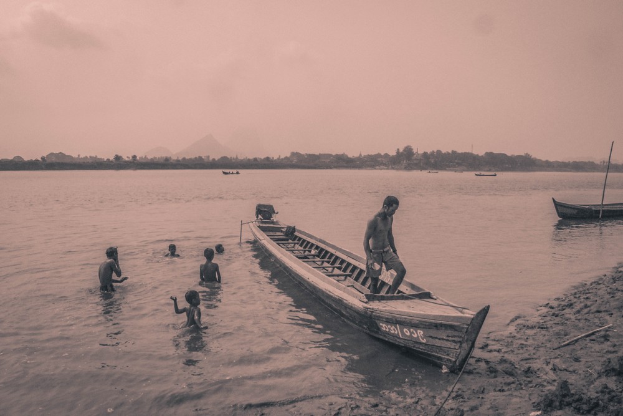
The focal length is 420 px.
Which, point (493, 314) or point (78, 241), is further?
point (78, 241)

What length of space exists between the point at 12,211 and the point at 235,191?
31.3 metres

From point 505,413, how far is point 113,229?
22343mm

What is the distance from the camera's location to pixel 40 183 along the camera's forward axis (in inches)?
2945

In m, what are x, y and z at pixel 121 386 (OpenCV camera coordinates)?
(-2.92, 2.75, 6.41)

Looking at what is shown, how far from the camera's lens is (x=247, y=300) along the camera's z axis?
10695 mm

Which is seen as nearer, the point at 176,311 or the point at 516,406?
the point at 516,406

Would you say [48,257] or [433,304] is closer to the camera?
[433,304]

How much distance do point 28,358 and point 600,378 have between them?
889cm

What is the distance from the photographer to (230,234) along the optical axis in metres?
21.4

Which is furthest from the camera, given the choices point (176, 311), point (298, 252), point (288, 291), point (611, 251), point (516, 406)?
point (611, 251)

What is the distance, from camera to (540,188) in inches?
3098

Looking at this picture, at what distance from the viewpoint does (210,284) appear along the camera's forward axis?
11906mm

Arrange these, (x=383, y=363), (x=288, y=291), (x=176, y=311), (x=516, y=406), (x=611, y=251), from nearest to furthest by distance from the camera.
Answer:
(x=516, y=406), (x=383, y=363), (x=176, y=311), (x=288, y=291), (x=611, y=251)

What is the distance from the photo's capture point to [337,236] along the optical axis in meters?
21.5

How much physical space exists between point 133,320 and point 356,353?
499 cm

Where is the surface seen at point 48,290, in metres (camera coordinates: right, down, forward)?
(-7.19, 2.26, 11.36)

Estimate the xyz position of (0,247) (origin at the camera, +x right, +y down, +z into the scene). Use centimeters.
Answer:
(-1310, 166, 1755)

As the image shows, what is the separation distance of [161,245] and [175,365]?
11881 mm

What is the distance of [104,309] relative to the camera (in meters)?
9.74

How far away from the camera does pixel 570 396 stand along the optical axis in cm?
491

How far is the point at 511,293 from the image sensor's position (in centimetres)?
1116

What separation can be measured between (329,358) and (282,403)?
159 cm
